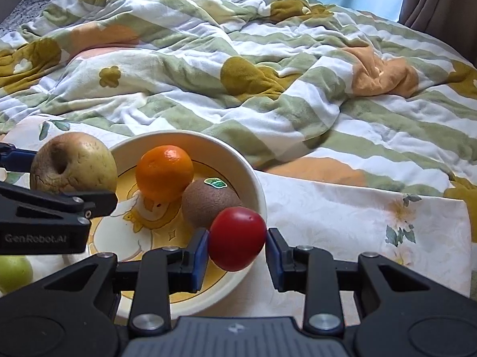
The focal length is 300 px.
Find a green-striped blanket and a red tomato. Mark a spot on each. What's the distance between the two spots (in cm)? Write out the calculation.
Green-striped blanket: pixel (326, 94), depth ≈ 60.5 cm
Red tomato: pixel (239, 231), depth ≈ 12.9 cm
Gap in the image plane ≈ 26.2 cm
Depth gap = 60.5 - 12.9 = 47.6 cm
Straight-line distance = √(gap in the image plane² + depth gap²) = √(26.2² + 47.6²) = 54.3 cm
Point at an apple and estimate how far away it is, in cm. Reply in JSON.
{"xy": [73, 161], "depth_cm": 18.8}
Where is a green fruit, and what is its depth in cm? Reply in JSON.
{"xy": [11, 273], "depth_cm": 20.6}
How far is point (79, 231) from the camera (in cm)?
13.5
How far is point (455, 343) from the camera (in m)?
0.04
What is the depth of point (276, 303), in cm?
23.3
